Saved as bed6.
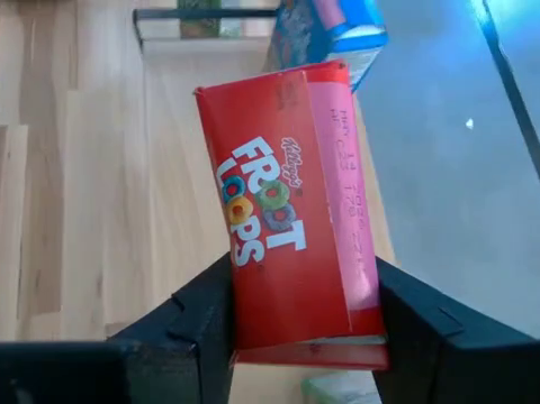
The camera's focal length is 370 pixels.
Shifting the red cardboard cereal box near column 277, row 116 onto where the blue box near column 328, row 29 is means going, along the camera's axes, 34 mm right, 79 mm up and 121 mm forward.
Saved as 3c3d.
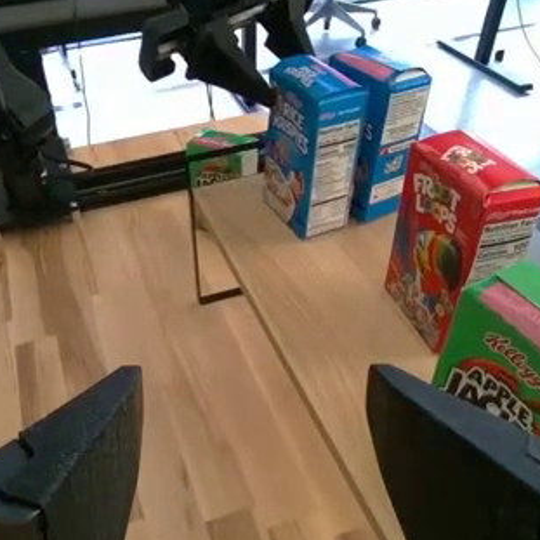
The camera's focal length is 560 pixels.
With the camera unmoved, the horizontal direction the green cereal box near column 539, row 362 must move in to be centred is left.
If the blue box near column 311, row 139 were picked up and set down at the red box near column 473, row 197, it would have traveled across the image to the right.
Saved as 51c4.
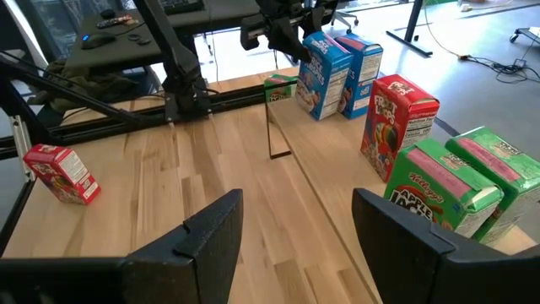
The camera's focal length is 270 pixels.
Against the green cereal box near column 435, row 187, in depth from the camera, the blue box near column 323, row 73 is farther.
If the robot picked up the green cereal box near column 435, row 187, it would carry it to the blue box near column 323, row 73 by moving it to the left in the frame.
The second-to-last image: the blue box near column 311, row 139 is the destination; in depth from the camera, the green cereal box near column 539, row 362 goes farther
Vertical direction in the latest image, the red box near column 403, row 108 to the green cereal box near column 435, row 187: down.
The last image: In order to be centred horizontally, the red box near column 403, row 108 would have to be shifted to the left.
